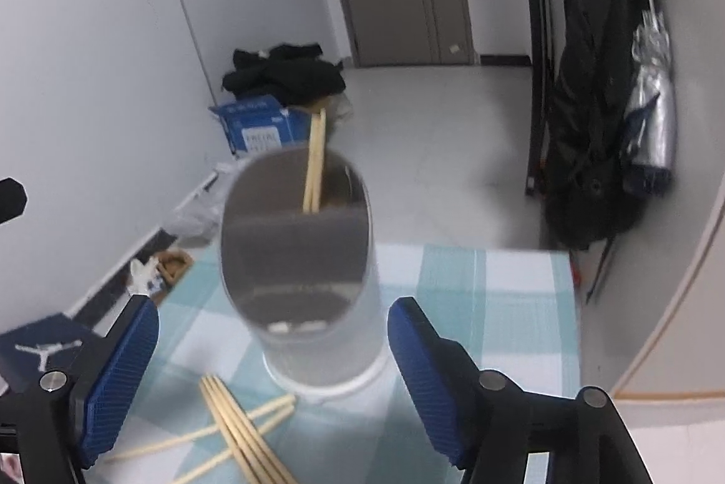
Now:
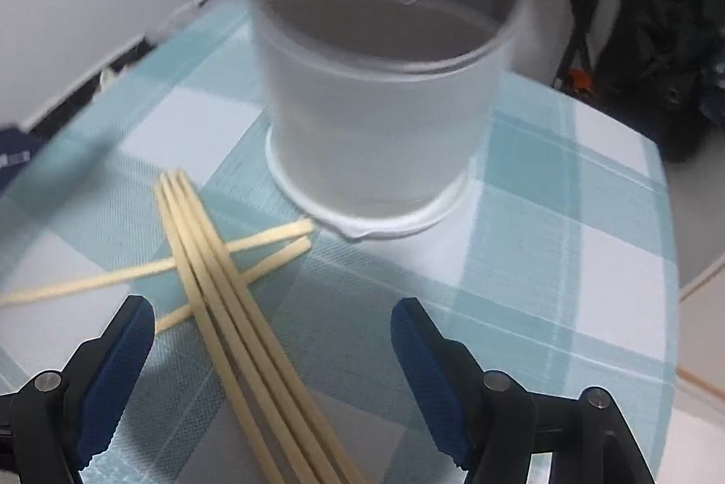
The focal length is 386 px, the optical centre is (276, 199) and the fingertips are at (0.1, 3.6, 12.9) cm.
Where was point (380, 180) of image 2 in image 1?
[328, 368]
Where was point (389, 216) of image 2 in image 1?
[340, 383]
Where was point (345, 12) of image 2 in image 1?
[281, 302]
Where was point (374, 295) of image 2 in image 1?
[335, 431]
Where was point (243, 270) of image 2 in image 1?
[257, 427]
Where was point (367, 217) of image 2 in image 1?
[327, 386]
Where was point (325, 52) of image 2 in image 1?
[278, 330]
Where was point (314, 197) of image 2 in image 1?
[294, 380]
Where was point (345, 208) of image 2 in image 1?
[313, 383]
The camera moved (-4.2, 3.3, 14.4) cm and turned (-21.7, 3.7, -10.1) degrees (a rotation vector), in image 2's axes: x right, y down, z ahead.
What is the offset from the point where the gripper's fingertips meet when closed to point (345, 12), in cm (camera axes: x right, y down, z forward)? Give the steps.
Match in image 1: (281, 302)
Lens distortion: too large to triangulate
Estimated depth ≈ 12.1 cm
Right of the camera ≈ 2.4 cm
Down from the camera ≈ -6.5 cm
From the fingertips = (right, down, depth) − fingertips = (2.4, -6.5, 12.1) − (0.1, 3.6, 12.9) = (2.3, -10.1, -0.8) cm
Between the fingers? no
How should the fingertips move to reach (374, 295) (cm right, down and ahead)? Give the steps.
Match in image 1: (335, 431)
Lens distortion: significant, but it mostly cancels in the depth
Corrected for the turn = (335, 431) rotated by (21.7, -3.7, 10.1) degrees = (279, 266)
Parallax in x = 279 − 374 = -95 px
Pixels from centre = 279 − 276 = 3 px
Depth = (focal length × move right − pixels from centre × move ahead) ÷ parallax = (386 × (-4.2) − 3 × 14.4) ÷ (-95) = (-1621.2 − 43.2) ÷ (-95) = -1664.4 ÷ (-95) = 17.5 cm
Right of the camera ≈ 4.7 cm
Down from the camera ≈ 4.5 cm
From the fingertips = (right, down, depth) − fingertips = (4.7, 4.5, 17.5) − (0.1, 3.6, 12.9) = (4.6, 0.9, 4.6) cm
Between the fingers? no
